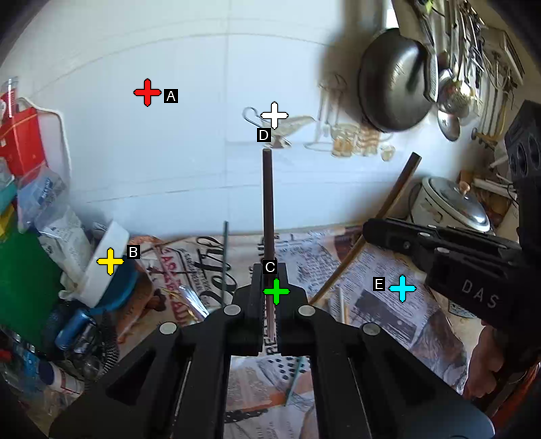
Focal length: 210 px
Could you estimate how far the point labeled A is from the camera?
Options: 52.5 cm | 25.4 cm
25.4 cm
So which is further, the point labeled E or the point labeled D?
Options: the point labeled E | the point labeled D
the point labeled E
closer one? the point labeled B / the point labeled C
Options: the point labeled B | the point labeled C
the point labeled C
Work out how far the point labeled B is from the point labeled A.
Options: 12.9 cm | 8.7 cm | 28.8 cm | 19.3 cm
28.8 cm
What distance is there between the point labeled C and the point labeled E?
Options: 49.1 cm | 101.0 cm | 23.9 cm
49.1 cm
